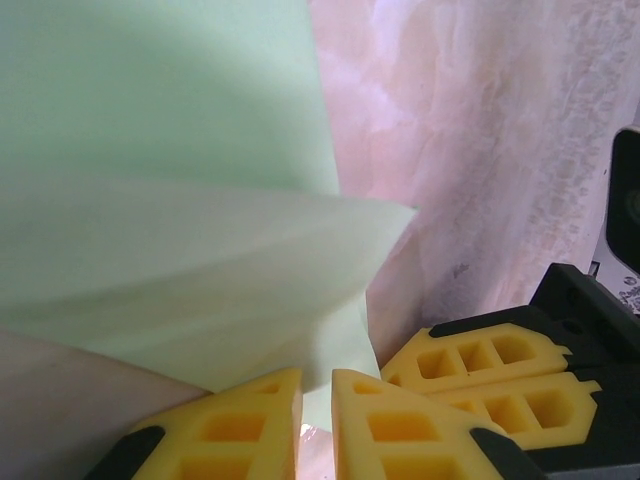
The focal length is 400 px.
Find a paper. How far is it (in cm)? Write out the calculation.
Pixel: (210, 287)
Opposite edges: (166, 374), (208, 187)
Size in the image = sqrt((208 - 166)^2 + (374 - 187)^2) = 192 px
Real size ≈ 3.3 cm
Distance = focal length * real size / size in the image = 400 * 3.3 / 192 = 6.9 cm
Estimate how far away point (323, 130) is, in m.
0.080
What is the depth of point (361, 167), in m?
0.093
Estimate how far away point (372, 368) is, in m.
0.118
